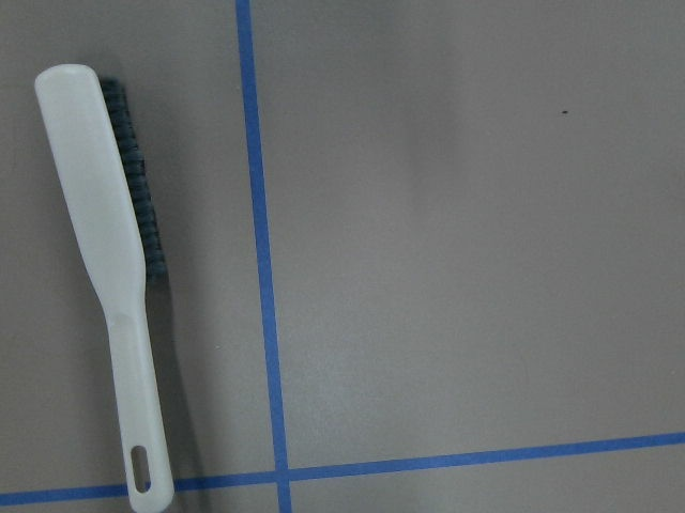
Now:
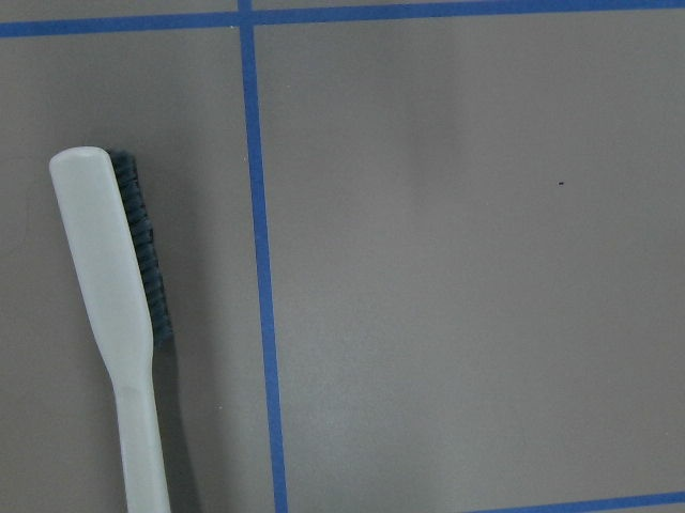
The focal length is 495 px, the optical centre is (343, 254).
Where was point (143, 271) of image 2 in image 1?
[135, 200]
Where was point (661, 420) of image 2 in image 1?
[667, 358]
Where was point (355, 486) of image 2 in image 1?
[355, 427]
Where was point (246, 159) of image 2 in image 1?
[240, 87]
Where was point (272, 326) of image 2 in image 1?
[268, 262]
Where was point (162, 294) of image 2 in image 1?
[154, 228]
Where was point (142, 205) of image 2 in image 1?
[133, 136]
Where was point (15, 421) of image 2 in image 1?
[4, 362]
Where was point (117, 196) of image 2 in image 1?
[105, 117]
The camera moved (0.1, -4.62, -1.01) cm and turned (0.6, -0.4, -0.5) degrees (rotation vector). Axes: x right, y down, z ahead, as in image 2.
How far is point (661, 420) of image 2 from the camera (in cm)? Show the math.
In image 1: (667, 358)
Lens distortion: small
Corrected for the turn = (667, 358) rotated by (-0.6, 0.4, 0.5) degrees = (672, 367)
Disparity in y = 367 - 420 = -53 px
Pixels from centre = 367 - 254 = 113 px
Depth = (focal length · move down - pixels from centre · move ahead) / disparity = (495 · (-4.62) - 113 · (-1.01)) / (-53) = (-2286.9 - (-114.13)) / (-53) = -2172.77 / (-53) = 41.0 cm
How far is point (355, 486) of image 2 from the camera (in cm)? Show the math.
In image 1: (355, 427)
Lens distortion: small
Corrected for the turn = (355, 427) rotated by (-0.6, 0.4, 0.5) degrees = (357, 433)
Disparity in y = 433 - 486 = -53 px
Pixels from centre = 433 - 254 = 179 px
Depth = (focal length · move down - pixels from centre · move ahead) / disparity = (495 · (-4.62) - 179 · (-1.01)) / (-53) = (-2286.9 - (-180.79)) / (-53) = -2106.11 / (-53) = 39.7 cm
